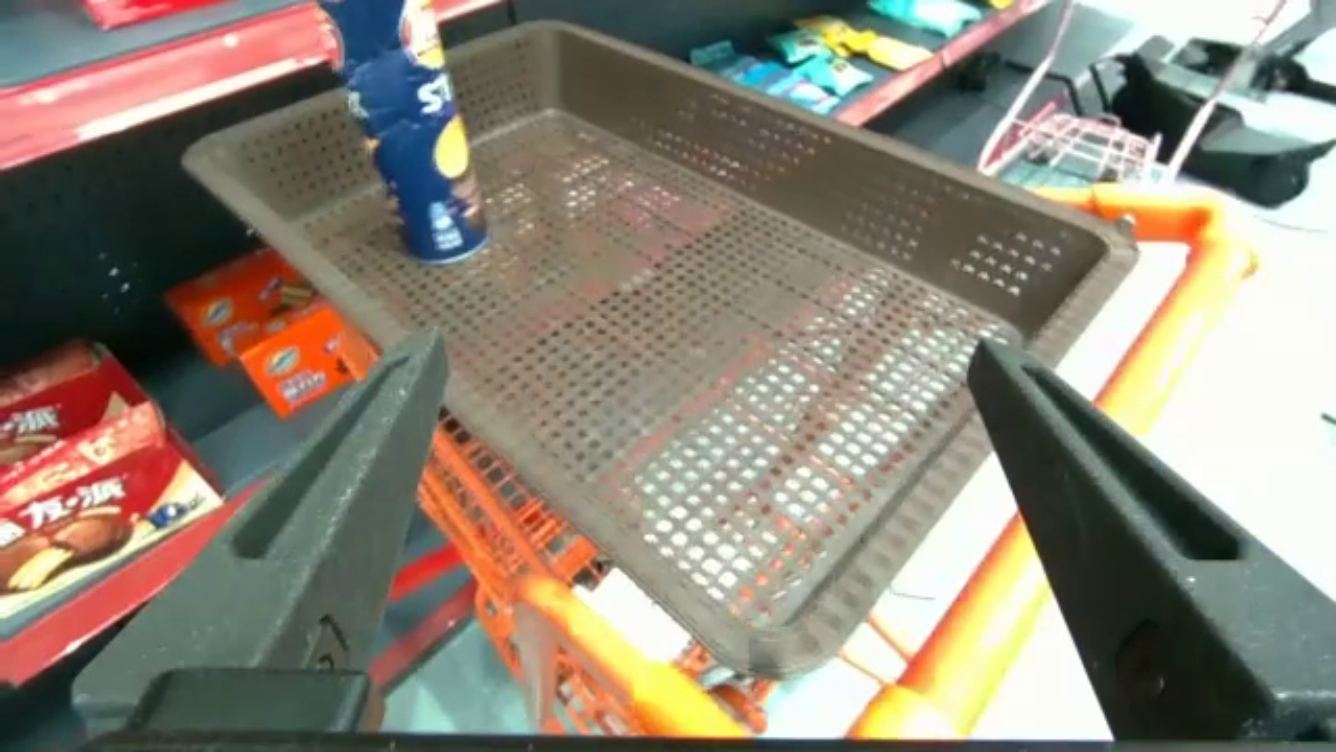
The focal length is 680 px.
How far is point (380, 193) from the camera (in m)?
0.545
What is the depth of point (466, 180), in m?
0.463
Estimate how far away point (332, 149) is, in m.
0.521
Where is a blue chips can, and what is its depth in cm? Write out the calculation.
Position in the image: (387, 59)
Opposite edges: (369, 135), (457, 112)
Size in pixels = √((457 - 369)² + (135 - 112)²) = 91 px
Actual size ≈ 5.5 cm
Distance from the camera = focal length · actual size / size in pixels = 680 · 5.5 / 91 = 41.1 cm
